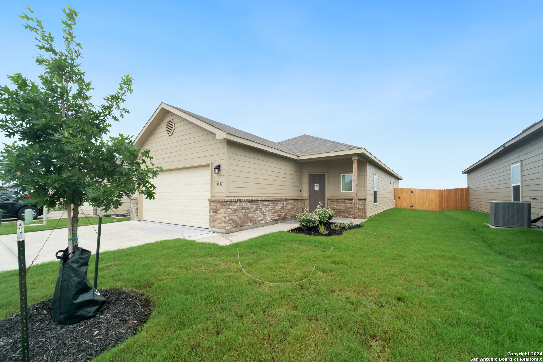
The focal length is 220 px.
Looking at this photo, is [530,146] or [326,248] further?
[530,146]

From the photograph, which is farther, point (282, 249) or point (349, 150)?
point (349, 150)

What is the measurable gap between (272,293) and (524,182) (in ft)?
36.0

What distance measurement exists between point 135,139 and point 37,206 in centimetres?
840

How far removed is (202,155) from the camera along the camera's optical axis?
8047mm

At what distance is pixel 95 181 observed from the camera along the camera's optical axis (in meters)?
2.62

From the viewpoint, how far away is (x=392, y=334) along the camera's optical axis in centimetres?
212

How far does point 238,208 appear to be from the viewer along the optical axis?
7.69 m

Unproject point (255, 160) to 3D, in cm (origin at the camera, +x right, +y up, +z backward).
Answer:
(-63, 79, -858)

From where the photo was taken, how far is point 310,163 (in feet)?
38.4

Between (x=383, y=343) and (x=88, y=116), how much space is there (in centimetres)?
391

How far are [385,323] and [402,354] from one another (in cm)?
43

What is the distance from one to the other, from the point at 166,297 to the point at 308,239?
13.3ft

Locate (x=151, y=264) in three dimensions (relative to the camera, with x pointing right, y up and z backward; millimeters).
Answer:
(-2242, -1556, -4102)

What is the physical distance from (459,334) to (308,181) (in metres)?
9.74

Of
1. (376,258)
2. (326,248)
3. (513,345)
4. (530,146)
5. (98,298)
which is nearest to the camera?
(513,345)

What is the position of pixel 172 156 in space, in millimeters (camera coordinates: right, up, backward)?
(-4062, 1000, -9070)

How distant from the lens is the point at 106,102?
272 centimetres

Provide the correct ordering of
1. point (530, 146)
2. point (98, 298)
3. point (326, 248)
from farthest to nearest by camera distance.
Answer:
1. point (530, 146)
2. point (326, 248)
3. point (98, 298)

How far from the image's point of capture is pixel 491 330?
85.1 inches

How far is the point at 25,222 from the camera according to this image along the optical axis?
969 cm

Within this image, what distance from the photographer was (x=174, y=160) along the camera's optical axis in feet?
29.5

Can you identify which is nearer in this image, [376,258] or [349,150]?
[376,258]
